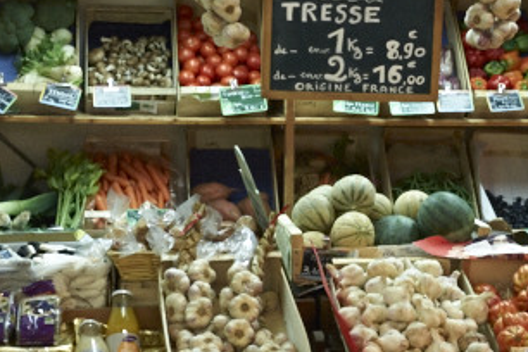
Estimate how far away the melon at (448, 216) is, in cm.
428.5
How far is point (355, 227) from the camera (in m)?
4.33
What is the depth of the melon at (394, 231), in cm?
444.9
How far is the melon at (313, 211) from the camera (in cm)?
446.9
